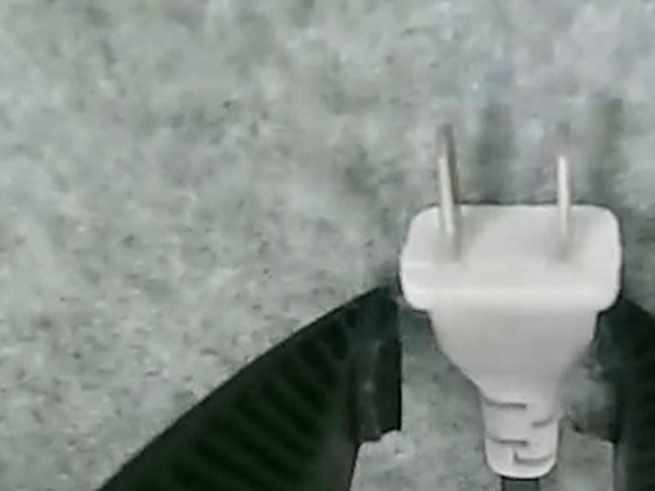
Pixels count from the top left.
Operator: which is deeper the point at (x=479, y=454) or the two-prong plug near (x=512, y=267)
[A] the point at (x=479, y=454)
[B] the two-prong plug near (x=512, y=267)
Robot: A
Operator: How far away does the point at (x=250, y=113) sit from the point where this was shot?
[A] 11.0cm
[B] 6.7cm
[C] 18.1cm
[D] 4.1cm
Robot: A
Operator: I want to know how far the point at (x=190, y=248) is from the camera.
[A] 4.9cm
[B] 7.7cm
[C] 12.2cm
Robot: C
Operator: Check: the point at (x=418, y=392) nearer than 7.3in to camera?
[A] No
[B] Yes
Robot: B
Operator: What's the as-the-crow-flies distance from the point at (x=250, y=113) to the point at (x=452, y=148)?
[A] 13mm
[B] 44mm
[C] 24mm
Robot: C
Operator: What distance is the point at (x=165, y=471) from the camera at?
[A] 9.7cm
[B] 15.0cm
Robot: A
